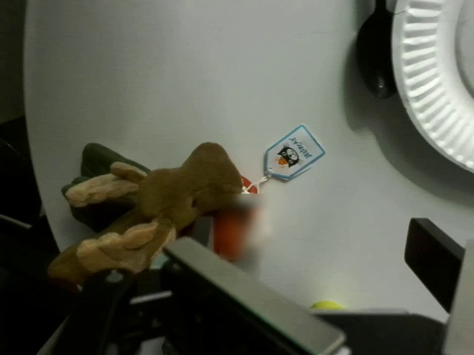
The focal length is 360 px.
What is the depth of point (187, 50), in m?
0.30
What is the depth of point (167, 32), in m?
0.30
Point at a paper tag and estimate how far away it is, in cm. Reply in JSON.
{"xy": [294, 153], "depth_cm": 31.2}
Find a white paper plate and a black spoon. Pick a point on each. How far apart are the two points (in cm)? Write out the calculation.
White paper plate: at (424, 74), depth ≈ 25.5 cm
Black spoon: at (375, 53), depth ≈ 25.6 cm
Difference across the image ≈ 3.7 cm
Depth difference = 25.6 - 25.5 = 0.1 cm
Total distance = sqrt(difference across the image^2 + depth difference^2) = sqrt(3.7^2 + 0.1^2) = 3.7 cm
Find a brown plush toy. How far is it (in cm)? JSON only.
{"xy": [172, 192], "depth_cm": 24.4}
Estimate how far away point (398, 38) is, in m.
0.24
